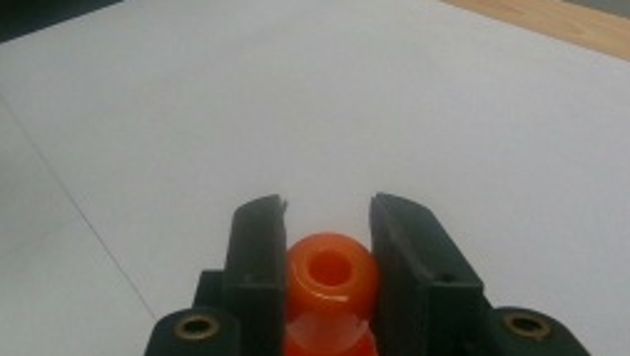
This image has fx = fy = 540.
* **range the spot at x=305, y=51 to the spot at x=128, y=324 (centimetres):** 22.8
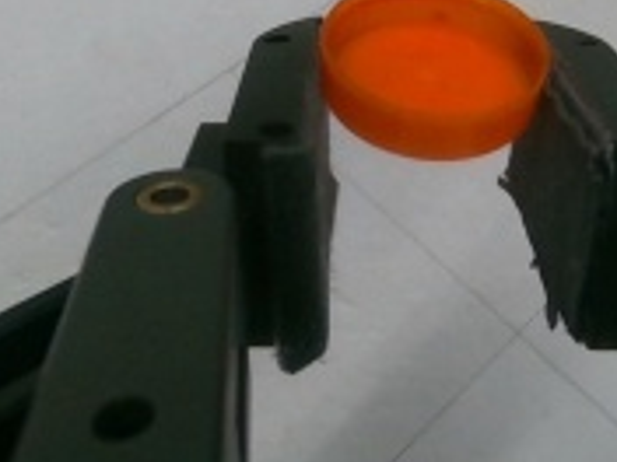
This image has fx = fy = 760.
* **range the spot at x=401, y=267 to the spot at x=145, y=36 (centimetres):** 9.0
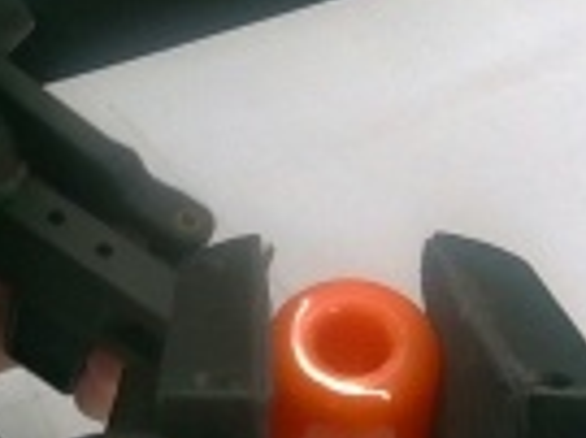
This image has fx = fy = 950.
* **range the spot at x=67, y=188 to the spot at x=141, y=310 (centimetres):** 3.0
